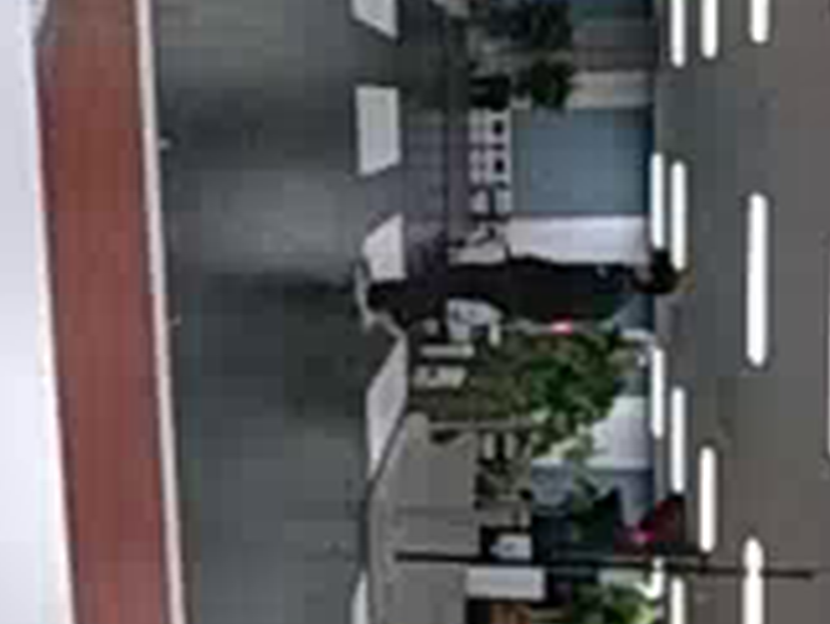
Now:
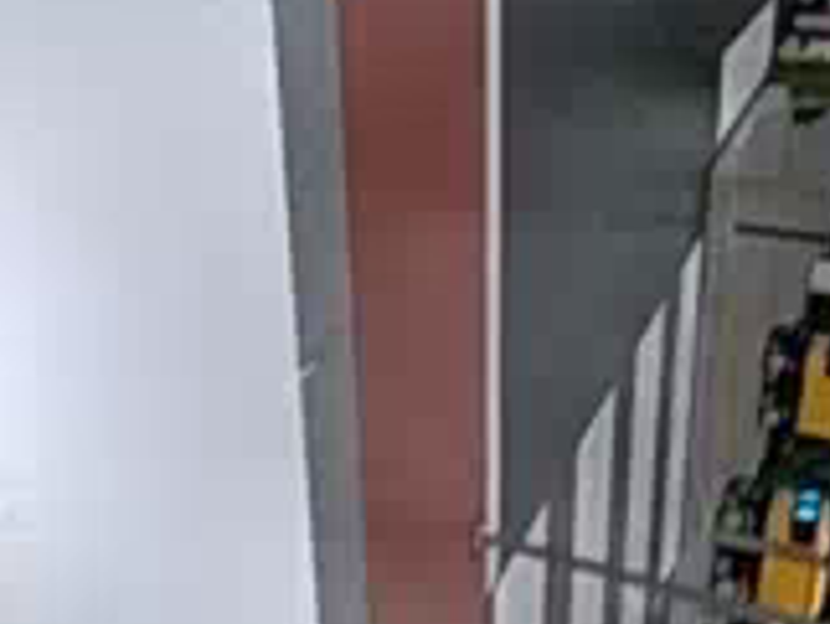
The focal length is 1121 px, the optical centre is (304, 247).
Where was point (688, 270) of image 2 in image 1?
[357, 601]
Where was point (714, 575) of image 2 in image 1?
out of view
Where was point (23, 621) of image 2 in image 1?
out of view
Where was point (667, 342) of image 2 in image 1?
out of view
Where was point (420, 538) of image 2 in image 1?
out of view
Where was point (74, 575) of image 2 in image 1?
out of view
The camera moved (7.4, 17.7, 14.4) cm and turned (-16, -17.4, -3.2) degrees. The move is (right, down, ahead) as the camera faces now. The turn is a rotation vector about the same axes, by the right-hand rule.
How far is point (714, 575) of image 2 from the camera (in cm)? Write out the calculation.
Same point in image 1: out of view, so can't triangulate
Estimated depth ≈ 803.4 cm
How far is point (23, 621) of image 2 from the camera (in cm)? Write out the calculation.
Same point in image 1: out of view, so can't triangulate
Estimated depth ≈ 39.9 cm
